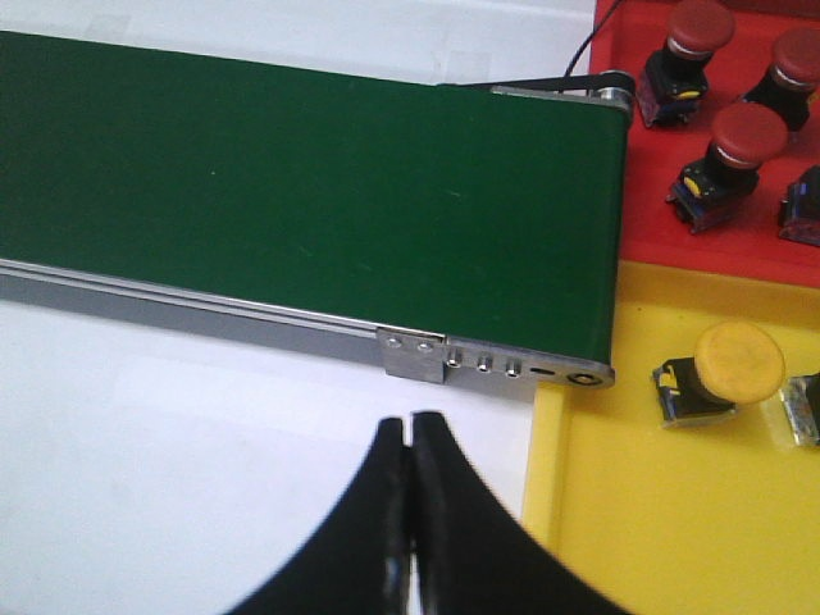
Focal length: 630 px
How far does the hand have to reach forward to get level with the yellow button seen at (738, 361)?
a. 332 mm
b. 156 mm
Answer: b. 156 mm
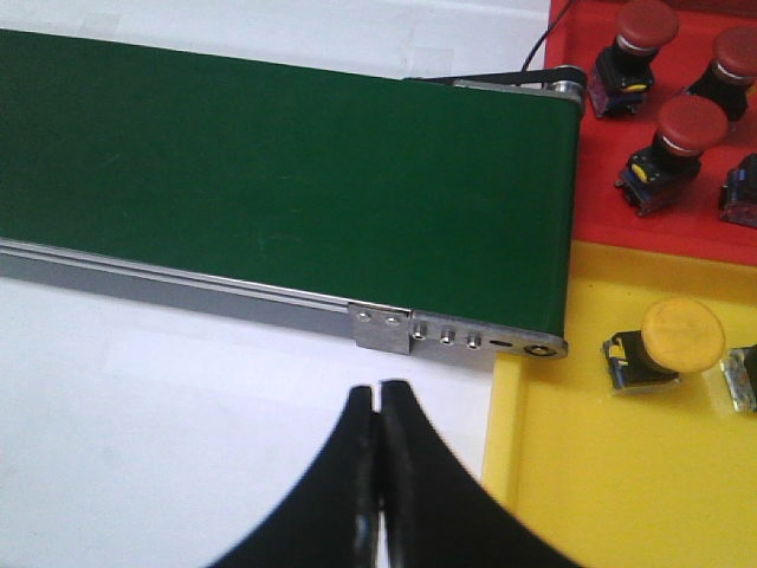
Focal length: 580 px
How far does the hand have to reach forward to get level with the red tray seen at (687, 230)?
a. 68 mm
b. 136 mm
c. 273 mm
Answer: c. 273 mm
